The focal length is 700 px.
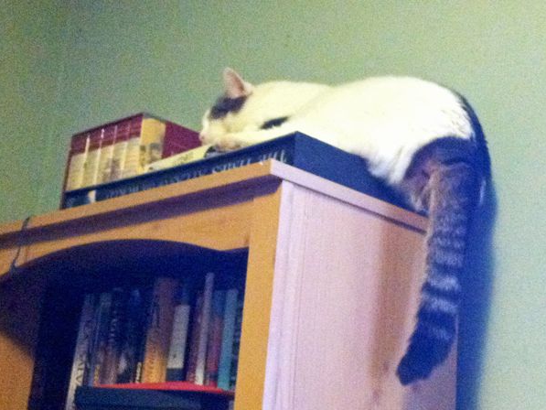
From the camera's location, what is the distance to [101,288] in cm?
138

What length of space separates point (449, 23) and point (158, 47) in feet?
2.57

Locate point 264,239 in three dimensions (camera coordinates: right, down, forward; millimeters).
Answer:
(-9, 37, 760)

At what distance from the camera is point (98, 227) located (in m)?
1.01

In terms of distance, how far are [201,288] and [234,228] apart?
12.3 inches

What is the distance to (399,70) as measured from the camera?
1.20 m

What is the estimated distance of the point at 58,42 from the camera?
193 cm

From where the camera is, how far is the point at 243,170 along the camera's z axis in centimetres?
79

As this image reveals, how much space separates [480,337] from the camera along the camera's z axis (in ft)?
3.27

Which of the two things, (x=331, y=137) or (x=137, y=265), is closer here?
(x=331, y=137)

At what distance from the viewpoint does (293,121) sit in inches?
40.5

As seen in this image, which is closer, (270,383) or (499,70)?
(270,383)

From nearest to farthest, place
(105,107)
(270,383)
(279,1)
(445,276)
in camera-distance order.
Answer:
(270,383) → (445,276) → (279,1) → (105,107)

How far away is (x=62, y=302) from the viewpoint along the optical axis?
4.53ft

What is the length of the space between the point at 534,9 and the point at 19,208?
4.23ft

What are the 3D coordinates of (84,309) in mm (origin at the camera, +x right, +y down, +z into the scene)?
(-352, 195, 1304)

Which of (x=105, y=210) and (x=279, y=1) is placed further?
(x=279, y=1)

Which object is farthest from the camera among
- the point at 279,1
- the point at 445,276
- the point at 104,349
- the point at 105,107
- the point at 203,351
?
the point at 105,107

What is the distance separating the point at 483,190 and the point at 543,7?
30 centimetres

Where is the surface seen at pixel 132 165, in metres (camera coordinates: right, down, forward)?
(-0.26, -0.07, 1.28)

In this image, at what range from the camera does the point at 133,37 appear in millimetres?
1761

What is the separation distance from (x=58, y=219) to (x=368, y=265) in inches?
19.0

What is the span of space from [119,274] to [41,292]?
0.54 feet
